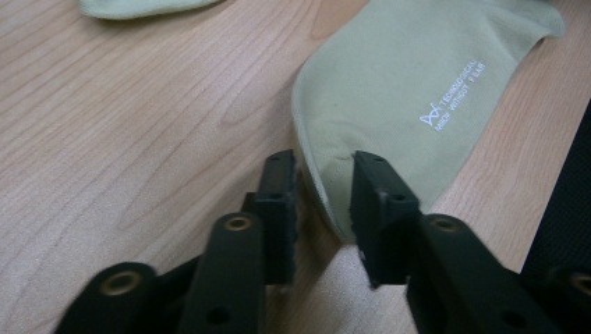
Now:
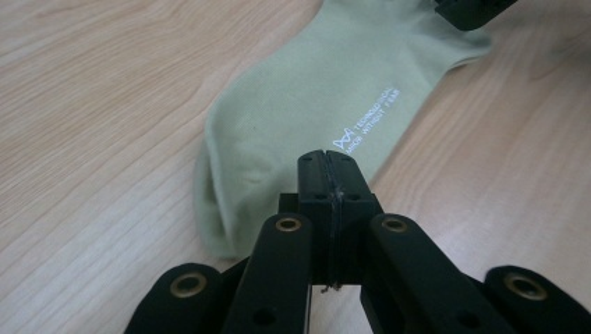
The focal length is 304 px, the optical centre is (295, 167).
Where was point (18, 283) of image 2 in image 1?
out of view
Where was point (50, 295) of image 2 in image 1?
out of view
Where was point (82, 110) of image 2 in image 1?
out of view
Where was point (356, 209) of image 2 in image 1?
on the gripper
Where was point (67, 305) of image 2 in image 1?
out of view
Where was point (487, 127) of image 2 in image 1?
out of view
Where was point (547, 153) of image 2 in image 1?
out of view
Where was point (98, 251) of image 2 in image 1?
out of view
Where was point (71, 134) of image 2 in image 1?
out of view
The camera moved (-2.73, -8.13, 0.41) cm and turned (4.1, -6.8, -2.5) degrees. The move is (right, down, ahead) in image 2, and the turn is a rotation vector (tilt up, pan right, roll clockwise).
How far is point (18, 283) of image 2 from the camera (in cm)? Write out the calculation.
In image 1: out of view, so can't triangulate
Estimated depth: about 11.7 cm
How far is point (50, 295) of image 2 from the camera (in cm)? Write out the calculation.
In image 1: out of view, so can't triangulate
Estimated depth: about 11.6 cm
